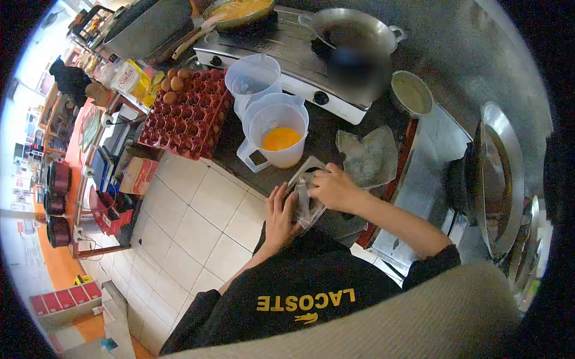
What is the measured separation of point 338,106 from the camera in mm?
514

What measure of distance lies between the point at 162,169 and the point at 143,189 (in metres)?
0.281

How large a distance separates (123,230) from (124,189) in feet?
2.023

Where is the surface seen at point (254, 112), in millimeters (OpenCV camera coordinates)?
(-50, -146, 384)

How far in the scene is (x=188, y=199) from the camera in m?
1.527

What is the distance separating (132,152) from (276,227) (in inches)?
58.77

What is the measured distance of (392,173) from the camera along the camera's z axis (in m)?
0.492

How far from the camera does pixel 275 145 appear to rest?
56.0 centimetres

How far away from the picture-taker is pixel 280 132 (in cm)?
53.2

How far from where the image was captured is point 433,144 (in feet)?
1.670

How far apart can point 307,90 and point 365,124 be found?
208mm

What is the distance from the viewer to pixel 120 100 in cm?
137.4

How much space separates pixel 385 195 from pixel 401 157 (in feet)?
0.453

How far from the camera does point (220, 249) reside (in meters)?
1.427

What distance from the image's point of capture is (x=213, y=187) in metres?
1.519

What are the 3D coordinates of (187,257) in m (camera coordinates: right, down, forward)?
(-0.810, 0.713, 1.409)

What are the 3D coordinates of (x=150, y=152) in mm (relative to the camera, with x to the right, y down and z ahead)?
(-1123, -232, 1348)
